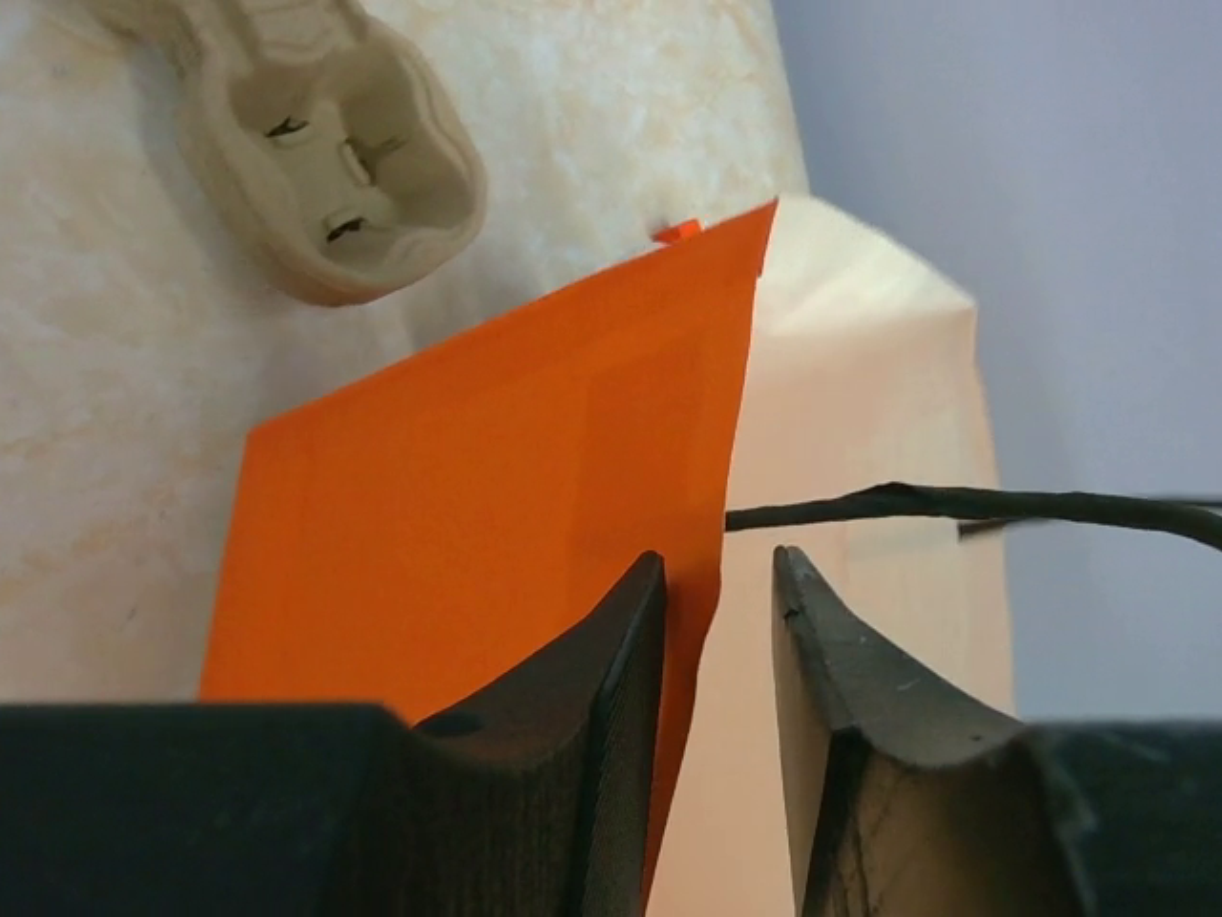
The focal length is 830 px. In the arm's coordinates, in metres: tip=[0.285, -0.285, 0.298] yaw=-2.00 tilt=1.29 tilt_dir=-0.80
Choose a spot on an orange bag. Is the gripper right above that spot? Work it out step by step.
Orange bag: pixel (459, 491)
Where the gripper would land: (482, 587)
Error right in the image ≈ 0.004 m
Error up in the image ≈ 0.026 m
Image right, in the arm's axes = (cos(yaw), sin(yaw)) = (cos(-2.00), sin(-2.00)) = (-0.416, -0.909)
Image up, in the arm's axes = (-sin(yaw), cos(yaw)) = (0.909, -0.416)
Move = error right * image right + error up * image up = 0.004 * (-0.416, -0.909) + 0.026 * (0.909, -0.416) = (0.022, -0.014) m
Target = tip + move = (0.285, -0.285) + (0.022, -0.014) = (0.307, -0.299) m
Distance to move = sqrt(0.022^2 + (-0.014)^2) = 0.026 m
Lined up (within 0.02 m)? 0.026 >= 0.02, so no
